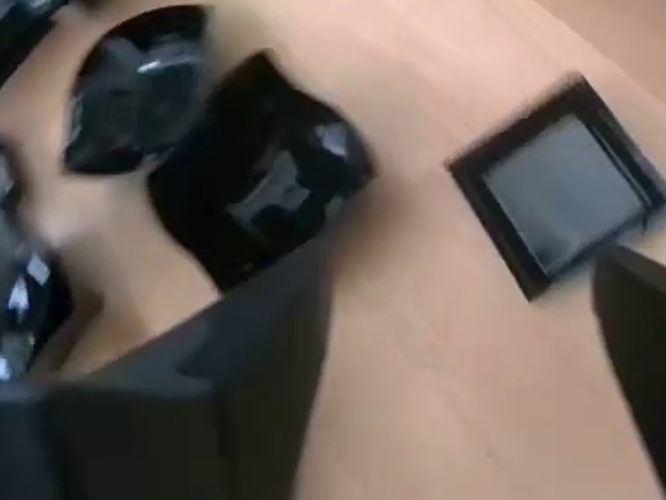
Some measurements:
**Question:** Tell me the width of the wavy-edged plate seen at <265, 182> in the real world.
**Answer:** 3.4 in

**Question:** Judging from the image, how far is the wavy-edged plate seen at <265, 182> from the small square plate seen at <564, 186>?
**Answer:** 5.0 in

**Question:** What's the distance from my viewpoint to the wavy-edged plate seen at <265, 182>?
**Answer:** 10.0 in

